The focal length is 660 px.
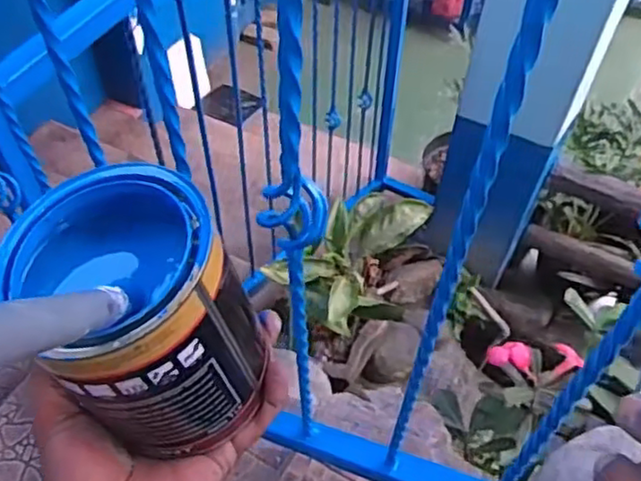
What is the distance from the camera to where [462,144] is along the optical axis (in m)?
2.342

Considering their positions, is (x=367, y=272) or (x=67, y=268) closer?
(x=67, y=268)

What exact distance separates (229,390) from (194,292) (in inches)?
3.12

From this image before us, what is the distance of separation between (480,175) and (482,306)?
0.606 meters

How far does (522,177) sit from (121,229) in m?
2.133

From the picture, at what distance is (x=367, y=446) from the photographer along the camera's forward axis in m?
0.821

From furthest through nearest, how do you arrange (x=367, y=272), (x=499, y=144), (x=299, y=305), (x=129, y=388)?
(x=499, y=144), (x=367, y=272), (x=299, y=305), (x=129, y=388)

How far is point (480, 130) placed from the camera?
89.82 inches

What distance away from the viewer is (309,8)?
1.623 meters

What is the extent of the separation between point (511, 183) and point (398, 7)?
706mm

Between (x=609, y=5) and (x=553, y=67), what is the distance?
22.0 centimetres

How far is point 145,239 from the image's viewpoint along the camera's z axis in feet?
1.276

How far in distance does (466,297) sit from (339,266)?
109.8 centimetres

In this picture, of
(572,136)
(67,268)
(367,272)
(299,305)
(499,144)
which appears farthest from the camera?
(572,136)

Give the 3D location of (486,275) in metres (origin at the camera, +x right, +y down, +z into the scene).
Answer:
(0.648, 0.145, 2.670)

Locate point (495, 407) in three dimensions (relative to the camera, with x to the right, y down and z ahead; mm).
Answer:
(284, 276, 1095)

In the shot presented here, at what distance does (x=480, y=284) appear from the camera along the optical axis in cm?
273.5

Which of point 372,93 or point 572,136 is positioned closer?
point 372,93

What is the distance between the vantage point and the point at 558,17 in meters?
1.894

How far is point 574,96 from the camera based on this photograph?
2.002 m

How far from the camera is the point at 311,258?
1736mm

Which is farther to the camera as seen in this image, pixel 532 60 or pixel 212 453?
pixel 532 60

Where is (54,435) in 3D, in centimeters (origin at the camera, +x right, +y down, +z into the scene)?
(-14.0, 10.2, 32.6)
